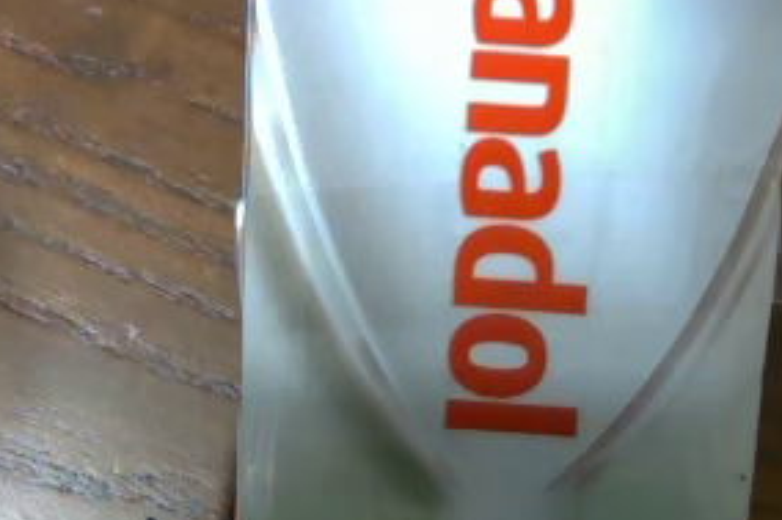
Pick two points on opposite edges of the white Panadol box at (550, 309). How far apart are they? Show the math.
Real size ≈ 4.8 cm
Opposite edges: (242, 292), (767, 321)
Apparent size = √((767 - 242)² + (321 - 292)²) = 526 px
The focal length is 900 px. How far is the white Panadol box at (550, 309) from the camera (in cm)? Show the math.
Distance = focal length × real size / apparent size = 900 × 4.8 / 526 = 8.2 cm
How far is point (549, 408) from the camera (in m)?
0.081
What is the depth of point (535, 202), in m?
0.081
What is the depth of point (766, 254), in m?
0.083
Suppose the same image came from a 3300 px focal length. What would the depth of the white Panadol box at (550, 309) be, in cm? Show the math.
Distance = focal length × real size / apparent size = 3300 × 4.8 / 526 = 30.1 cm
